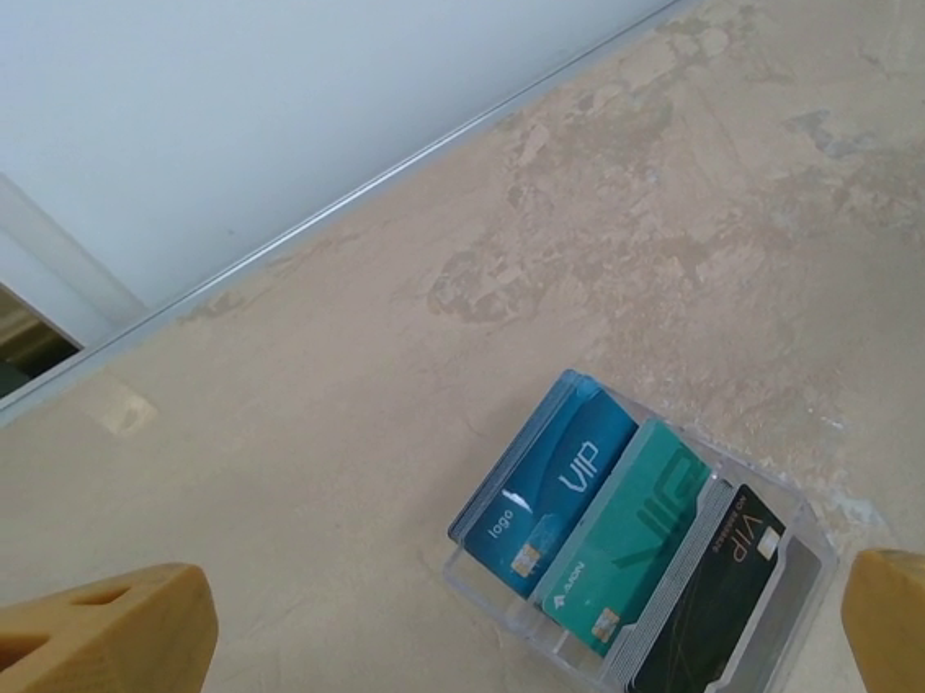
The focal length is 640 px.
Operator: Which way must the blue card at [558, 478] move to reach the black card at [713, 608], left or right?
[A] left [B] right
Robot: [B] right
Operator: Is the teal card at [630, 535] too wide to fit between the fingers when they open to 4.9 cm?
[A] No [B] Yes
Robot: [A] No
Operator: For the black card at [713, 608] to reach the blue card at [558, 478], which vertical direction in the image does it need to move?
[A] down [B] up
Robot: [B] up
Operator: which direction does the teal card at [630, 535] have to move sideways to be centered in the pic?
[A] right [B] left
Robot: [B] left
